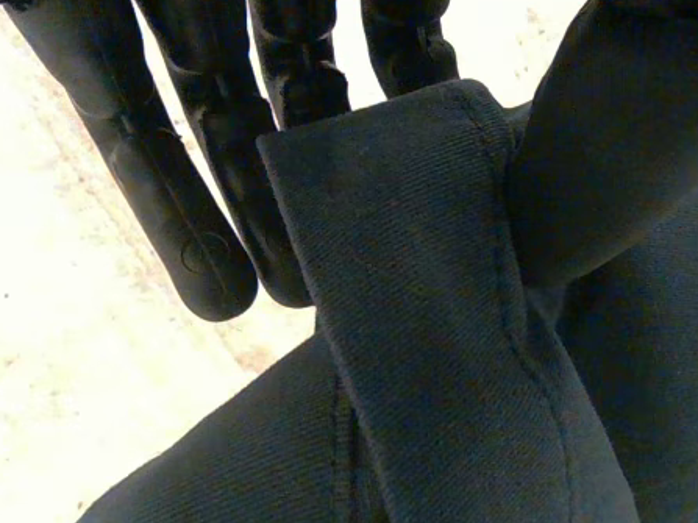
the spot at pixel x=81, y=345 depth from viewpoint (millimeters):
648
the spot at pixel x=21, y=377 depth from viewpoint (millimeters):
619
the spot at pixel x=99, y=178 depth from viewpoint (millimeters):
671
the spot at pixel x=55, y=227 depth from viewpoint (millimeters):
648
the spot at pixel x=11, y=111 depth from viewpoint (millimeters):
639
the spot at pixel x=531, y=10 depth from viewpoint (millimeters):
982
